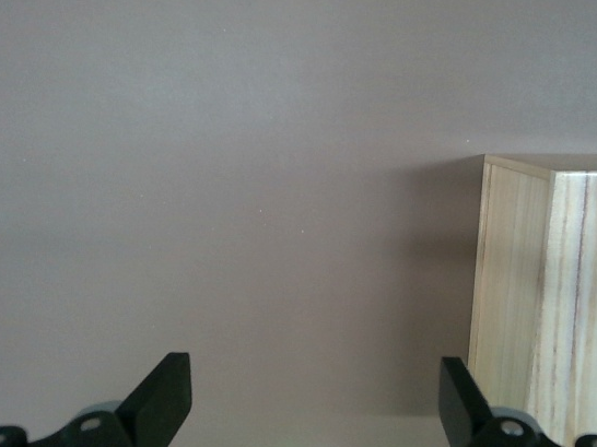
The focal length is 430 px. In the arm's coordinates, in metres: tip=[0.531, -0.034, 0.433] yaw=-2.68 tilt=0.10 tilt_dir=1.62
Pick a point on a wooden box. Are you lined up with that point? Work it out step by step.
Wooden box: at (581, 330)
Spot straight below the gripper: (347, 209)
Error right in the image ≈ 0.224 m
Error up in the image ≈ -0.087 m
Image right, in the arm's axes = (cos(yaw), sin(yaw)) = (cos(-2.68), sin(-2.68)) = (-0.895, -0.445)
Image up, in the arm's axes = (-sin(yaw), cos(yaw)) = (0.445, -0.895)
Move = error right × image right + error up × image up = 0.224 × (-0.895, -0.445) + (-0.087) × (0.445, -0.895) = (-0.239, -0.022) m
Target = tip + move = (0.531, -0.034) + (-0.239, -0.022) = (0.292, -0.056) m
Distance to move = √((-0.239)² + (-0.022)²) = 0.240 m
Lined up (within 0.02 m)? 0.240 ≥ 0.02, so no
